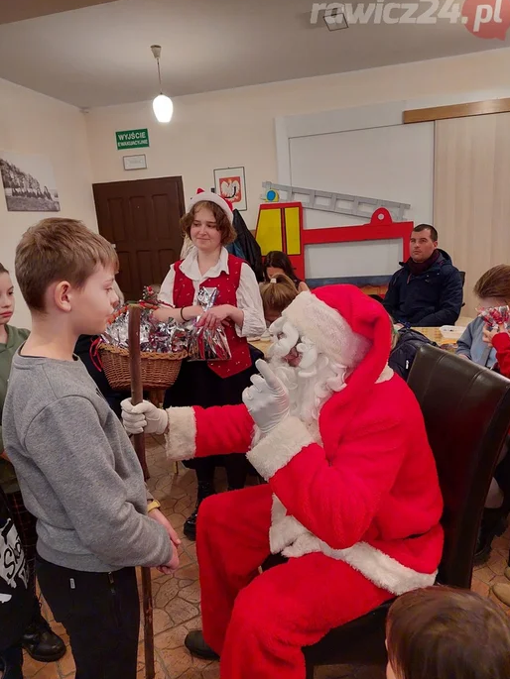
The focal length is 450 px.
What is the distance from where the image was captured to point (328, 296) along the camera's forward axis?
117 centimetres

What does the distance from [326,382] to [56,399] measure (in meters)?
0.64

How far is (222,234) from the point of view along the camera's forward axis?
2117 millimetres

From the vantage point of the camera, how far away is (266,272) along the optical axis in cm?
456

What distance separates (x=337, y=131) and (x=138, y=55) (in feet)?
7.19

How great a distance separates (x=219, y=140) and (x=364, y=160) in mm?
1683

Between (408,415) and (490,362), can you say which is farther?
(490,362)

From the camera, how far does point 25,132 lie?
15.0 feet

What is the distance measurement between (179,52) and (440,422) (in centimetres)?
398

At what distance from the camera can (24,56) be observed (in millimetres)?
3790

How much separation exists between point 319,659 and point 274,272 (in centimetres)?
358

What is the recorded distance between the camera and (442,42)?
416cm

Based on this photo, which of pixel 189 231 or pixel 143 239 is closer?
pixel 189 231

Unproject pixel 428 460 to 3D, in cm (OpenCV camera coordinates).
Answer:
(44, 31, 113)

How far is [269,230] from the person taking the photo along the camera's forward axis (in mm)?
5165

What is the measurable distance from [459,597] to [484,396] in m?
0.54

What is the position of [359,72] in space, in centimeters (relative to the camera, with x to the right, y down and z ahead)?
(111, -284, 477)

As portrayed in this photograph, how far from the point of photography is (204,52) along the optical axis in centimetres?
395

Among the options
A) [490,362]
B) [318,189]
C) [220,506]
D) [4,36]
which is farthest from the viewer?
[318,189]

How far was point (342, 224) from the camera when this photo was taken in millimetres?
5124

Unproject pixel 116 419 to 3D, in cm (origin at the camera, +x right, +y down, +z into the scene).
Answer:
(-32, 19, 103)

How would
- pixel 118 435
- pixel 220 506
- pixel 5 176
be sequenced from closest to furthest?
pixel 118 435 → pixel 220 506 → pixel 5 176
